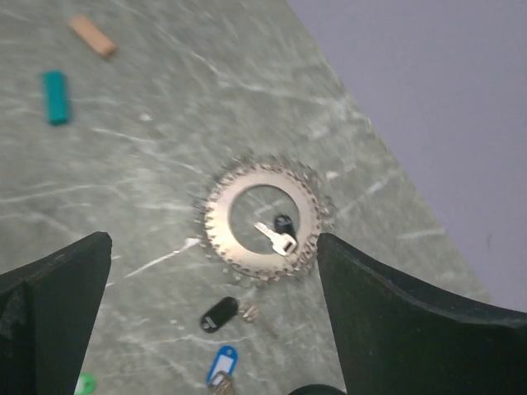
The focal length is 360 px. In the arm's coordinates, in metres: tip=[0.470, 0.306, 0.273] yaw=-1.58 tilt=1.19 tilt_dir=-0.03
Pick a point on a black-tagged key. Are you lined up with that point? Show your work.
Black-tagged key: at (222, 312)
Spot straight below the gripper: (213, 287)
Gap right in the image ≈ 0.010 m
Gap up in the image ≈ -0.028 m
Image right, in the arm's axes = (cos(yaw), sin(yaw)) = (cos(-1.58), sin(-1.58)) = (-0.009, -1.000)
Image up, in the arm's axes = (-sin(yaw), cos(yaw)) = (1.000, -0.009)
Move = gap right × image right + gap up × image up = 0.010 × (-0.009, -1.000) + (-0.028) × (1.000, -0.009) = (-0.028, -0.010) m
Target = tip + move = (0.470, 0.306) + (-0.028, -0.010) = (0.442, 0.296) m
Distance to move = √((-0.028)² + (-0.010)²) = 0.030 m
Lined up (within 0.02 m)? 0.030 ≥ 0.02, so no
